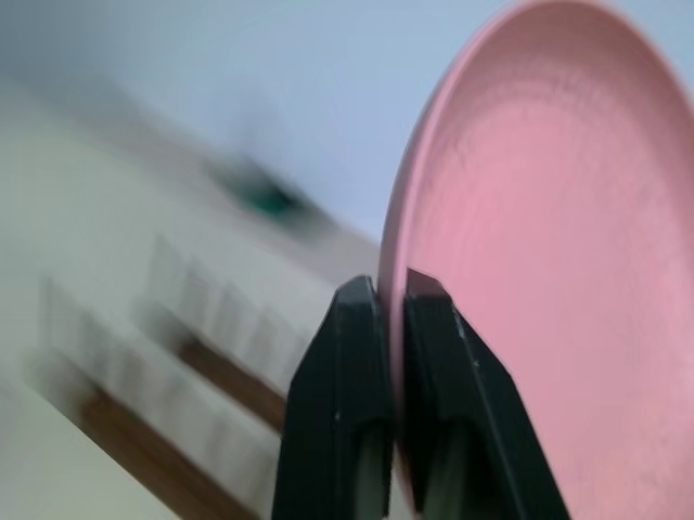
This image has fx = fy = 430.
Looking at point 463,283 and the pink plate @ 542,249, the one further back is the pink plate @ 542,249.
The straight-line distance between point 545,89 and the pink plate @ 542,249 is 53 mm.
The real-world distance between point 482,160 and point 657,398 is approximately 126 mm.
Point 657,398 lies at roughly 170 mm from the camera.
Point 459,169 sits 125 mm from the camera.
Looking through the camera, point 545,89 is about 140 mm away.
